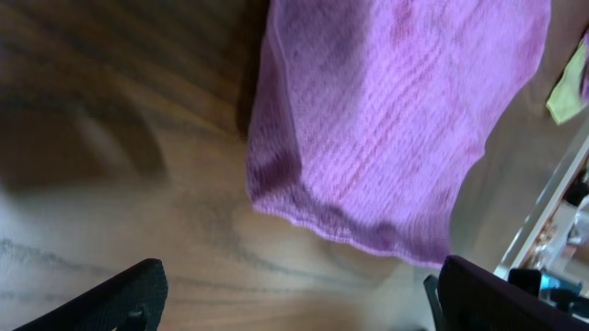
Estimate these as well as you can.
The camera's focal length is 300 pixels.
Looking through the wrist camera, the vertical separation between the gripper's forward line and the cloth at <393, 76> is 41 mm up.
Taken left-right from the claw, the cloth at <393, 76> is located 60 mm to the right.
Looking down the gripper's axis, the fingertips are behind the cloth at <393, 76> by 120 mm.
